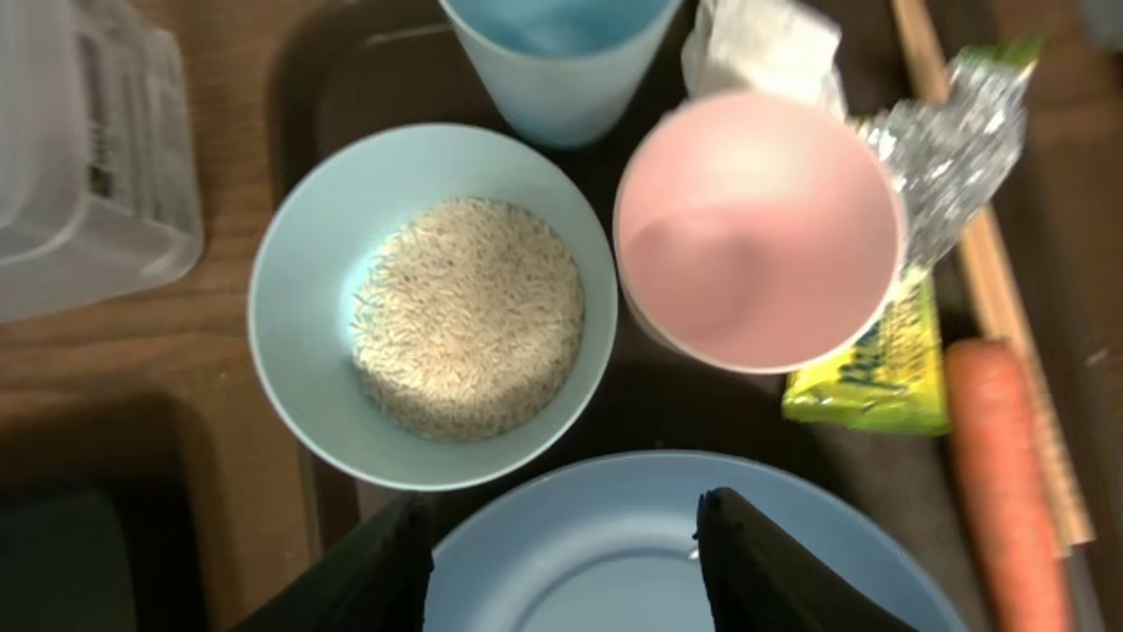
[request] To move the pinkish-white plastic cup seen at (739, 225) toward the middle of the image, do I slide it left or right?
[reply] left
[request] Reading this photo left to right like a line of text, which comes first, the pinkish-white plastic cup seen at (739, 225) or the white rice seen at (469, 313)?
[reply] the white rice
